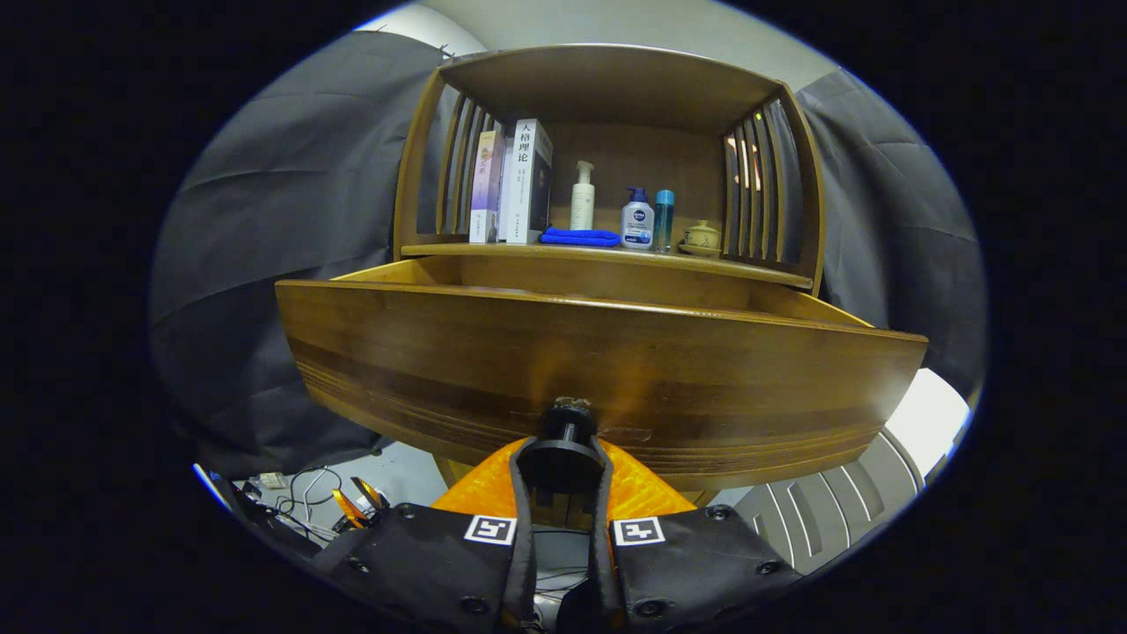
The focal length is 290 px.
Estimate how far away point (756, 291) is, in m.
0.363
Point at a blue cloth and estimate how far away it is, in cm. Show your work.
Location: (592, 239)
Edges: (542, 234), (620, 239)
Span in the image = sqrt((620 - 542)^2 + (239 - 234)^2) = 78 px
Physical span: about 13.5 cm
Depth = focal length * physical span / span in the image = 290 * 13.5 / 78 = 50.2 cm
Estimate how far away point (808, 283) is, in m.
0.258
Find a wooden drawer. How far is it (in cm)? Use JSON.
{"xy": [741, 384], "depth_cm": 13.6}
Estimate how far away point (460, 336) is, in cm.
13.8
